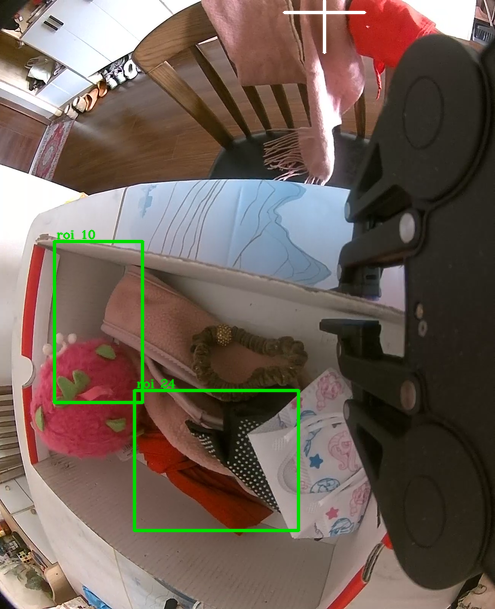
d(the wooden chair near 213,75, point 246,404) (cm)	50.8
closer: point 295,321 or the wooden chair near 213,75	point 295,321
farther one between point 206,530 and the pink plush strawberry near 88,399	point 206,530
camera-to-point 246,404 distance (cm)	16.7
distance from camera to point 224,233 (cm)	23.1
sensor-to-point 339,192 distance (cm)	19.7
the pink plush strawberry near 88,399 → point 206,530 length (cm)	14.6
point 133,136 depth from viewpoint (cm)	142.5
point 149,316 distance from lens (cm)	19.4
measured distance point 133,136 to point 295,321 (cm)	182.0
